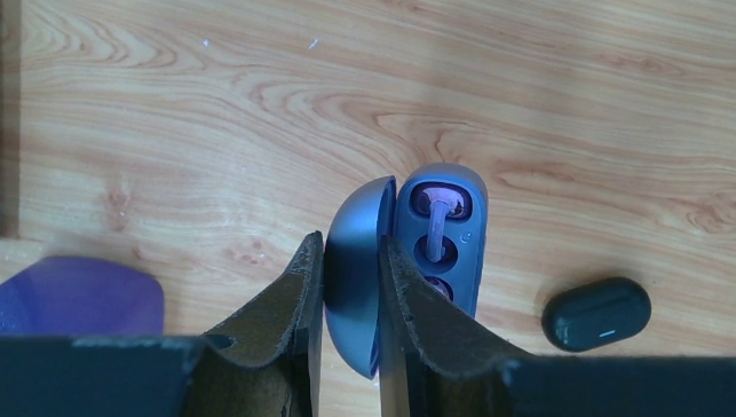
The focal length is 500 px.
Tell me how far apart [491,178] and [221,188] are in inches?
6.63

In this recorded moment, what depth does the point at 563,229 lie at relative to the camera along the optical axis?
317 mm

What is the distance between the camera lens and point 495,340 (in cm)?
7.8

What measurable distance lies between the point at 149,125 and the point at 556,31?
25.3cm

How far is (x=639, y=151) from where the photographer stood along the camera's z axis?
1.010 feet

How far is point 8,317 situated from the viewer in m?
0.251

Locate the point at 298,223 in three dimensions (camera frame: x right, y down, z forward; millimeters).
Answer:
(-44, 9, 313)

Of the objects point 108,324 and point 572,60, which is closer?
point 108,324

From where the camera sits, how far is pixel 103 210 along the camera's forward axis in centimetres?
30.8

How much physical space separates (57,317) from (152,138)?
0.373 feet

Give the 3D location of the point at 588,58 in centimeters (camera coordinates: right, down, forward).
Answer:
(13.3, -9.0, 29.6)

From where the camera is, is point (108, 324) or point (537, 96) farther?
point (537, 96)

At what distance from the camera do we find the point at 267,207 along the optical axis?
1.018 ft

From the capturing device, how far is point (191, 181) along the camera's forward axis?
30.6 cm

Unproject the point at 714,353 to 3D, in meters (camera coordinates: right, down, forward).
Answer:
(0.232, 0.097, 0.337)

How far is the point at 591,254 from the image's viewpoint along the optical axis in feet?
1.052

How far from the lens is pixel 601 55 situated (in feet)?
0.969

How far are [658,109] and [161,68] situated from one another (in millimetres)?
303

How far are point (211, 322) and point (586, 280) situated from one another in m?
0.246

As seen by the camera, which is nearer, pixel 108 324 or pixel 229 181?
pixel 108 324

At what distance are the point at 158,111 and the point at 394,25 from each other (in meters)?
0.152
